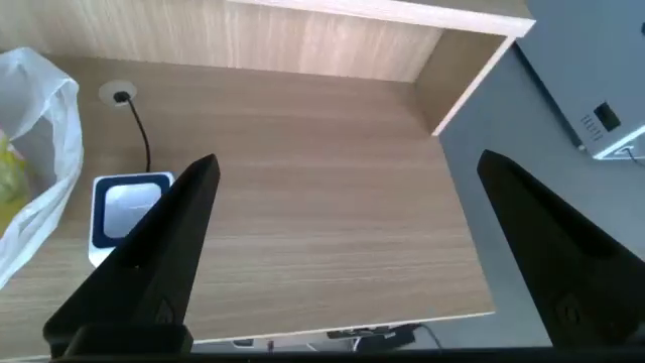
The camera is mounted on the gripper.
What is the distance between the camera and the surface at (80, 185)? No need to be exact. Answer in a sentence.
The camera sees the surface at (80, 185) at a depth of 44 centimetres.
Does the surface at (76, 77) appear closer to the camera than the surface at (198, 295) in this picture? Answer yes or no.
no
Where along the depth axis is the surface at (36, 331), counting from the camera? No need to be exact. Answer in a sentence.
The estimated depth of the surface at (36, 331) from the camera is 35 centimetres.
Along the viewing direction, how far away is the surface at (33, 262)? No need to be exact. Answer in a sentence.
The distance between the lens and the surface at (33, 262) is 38 centimetres.
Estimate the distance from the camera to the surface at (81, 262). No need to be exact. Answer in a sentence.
The camera depth at the surface at (81, 262) is 40 centimetres.
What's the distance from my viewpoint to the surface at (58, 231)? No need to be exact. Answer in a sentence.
The camera depth at the surface at (58, 231) is 40 centimetres.
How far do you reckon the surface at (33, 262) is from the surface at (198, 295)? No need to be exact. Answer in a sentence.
Going straight from the surface at (33, 262) to the surface at (198, 295) covers 19 centimetres.
